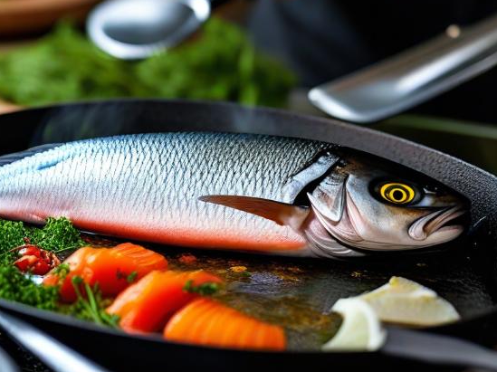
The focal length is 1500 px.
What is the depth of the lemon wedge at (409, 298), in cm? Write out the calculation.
Endpoints: (358, 297), (455, 309)
Real size: about 4.7 cm
Apparent size = sqrt((455 - 358)^2 + (309 - 297)^2) = 98 px
Distance = focal length * real size / apparent size = 1500 * 4.7 / 98 = 71.9 cm
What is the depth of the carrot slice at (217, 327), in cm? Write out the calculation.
Endpoints: (166, 323), (286, 339)
Real size: about 5.6 cm
Apparent size = sqrt((286 - 166)^2 + (339 - 323)^2) = 121 px
Distance = focal length * real size / apparent size = 1500 * 5.6 / 121 = 69.4 cm
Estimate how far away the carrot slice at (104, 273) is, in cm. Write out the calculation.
Endpoints: (43, 279), (167, 265)
Real size: about 6.2 cm
Apparent size = sqrt((167 - 43)^2 + (279 - 265)^2) = 125 px
Distance = focal length * real size / apparent size = 1500 * 6.2 / 125 = 74.4 cm
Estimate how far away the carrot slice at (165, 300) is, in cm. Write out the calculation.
Endpoints: (126, 331), (201, 270)
Real size: about 4.6 cm
Apparent size = sqrt((201 - 126)^2 + (331 - 270)^2) = 97 px
Distance = focal length * real size / apparent size = 1500 * 4.6 / 97 = 71.1 cm
